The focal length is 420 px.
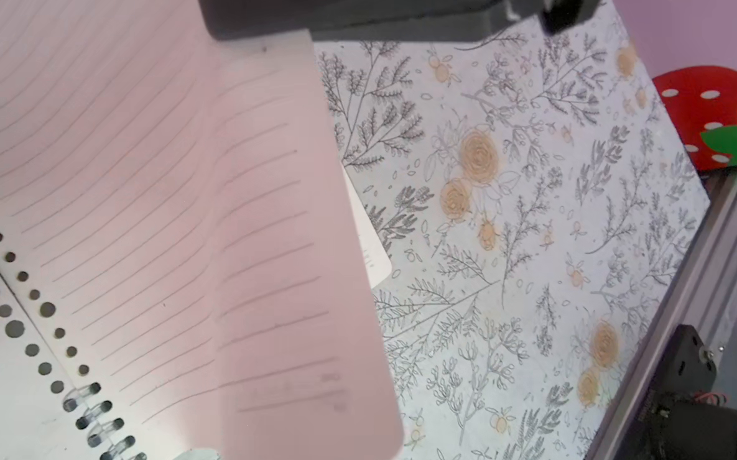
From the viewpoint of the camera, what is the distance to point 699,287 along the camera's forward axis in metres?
0.47

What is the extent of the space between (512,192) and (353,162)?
141 millimetres

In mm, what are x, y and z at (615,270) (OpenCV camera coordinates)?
(216, 35, 401)

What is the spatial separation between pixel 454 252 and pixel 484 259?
0.094ft

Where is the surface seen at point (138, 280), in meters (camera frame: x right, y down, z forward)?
(-0.114, 0.023, 0.192)

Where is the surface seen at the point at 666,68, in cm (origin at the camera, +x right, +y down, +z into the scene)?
(31.6, -16.2, 49.9)

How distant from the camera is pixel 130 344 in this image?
18.9 cm

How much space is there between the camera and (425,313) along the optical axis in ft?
0.94

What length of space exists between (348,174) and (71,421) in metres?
0.19

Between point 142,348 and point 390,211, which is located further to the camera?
point 390,211

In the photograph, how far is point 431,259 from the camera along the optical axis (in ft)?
0.96

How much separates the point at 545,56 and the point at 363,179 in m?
0.21

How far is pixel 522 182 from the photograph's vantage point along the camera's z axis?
34.5 centimetres

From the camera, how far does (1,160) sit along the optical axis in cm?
16.8

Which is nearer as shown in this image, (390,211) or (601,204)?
(390,211)

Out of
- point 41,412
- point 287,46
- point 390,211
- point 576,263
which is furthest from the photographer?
point 576,263

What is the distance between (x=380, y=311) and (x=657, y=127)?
36.4cm

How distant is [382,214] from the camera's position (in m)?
0.27

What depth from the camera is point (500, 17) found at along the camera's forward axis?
97mm

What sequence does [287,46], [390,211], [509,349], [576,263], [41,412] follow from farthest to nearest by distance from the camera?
[576,263]
[509,349]
[390,211]
[41,412]
[287,46]

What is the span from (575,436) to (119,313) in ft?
1.16

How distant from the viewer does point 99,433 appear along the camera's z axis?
0.590 feet

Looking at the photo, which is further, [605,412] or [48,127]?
[605,412]
